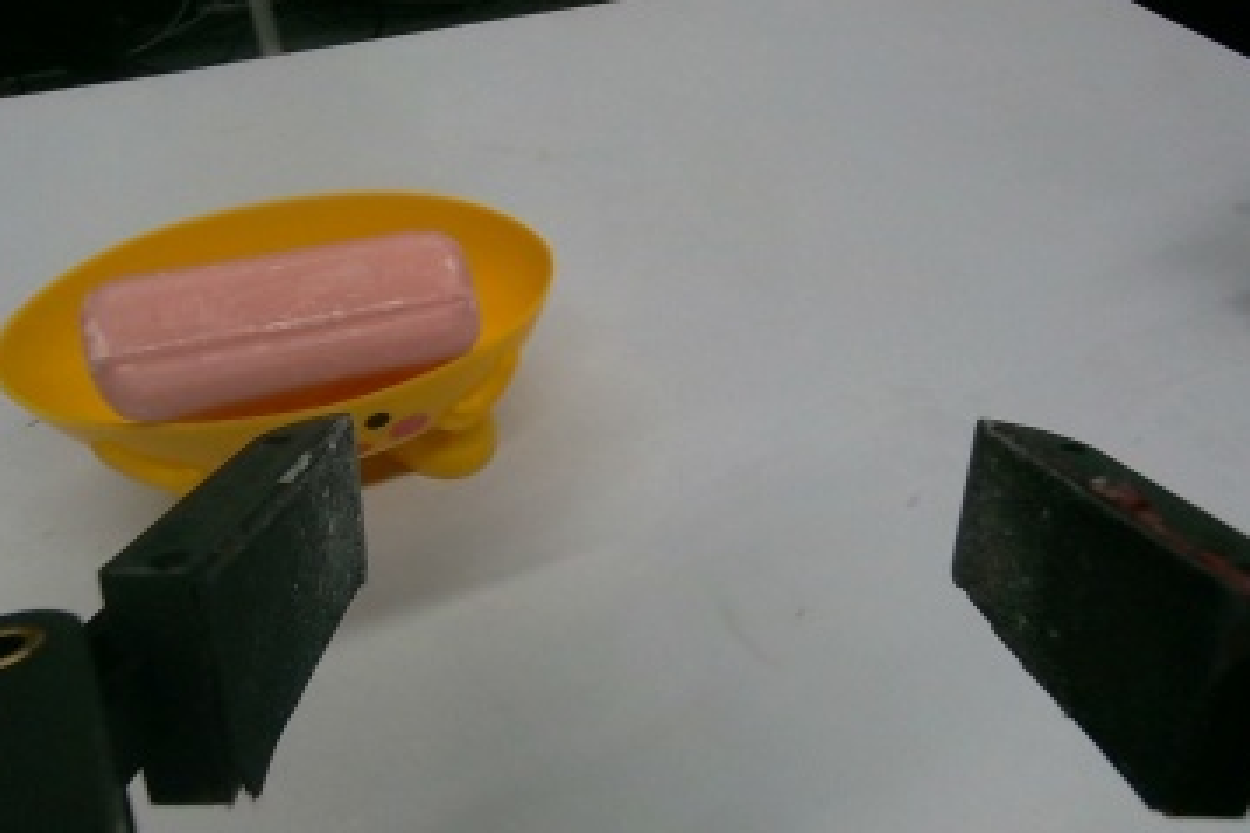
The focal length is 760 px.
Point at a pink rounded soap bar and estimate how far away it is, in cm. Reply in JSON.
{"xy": [225, 334], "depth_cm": 14.8}
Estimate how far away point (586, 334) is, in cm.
25.8
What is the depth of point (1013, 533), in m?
0.085
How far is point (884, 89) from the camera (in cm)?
38.0
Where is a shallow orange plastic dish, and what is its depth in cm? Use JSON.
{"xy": [421, 418], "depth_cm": 17.7}
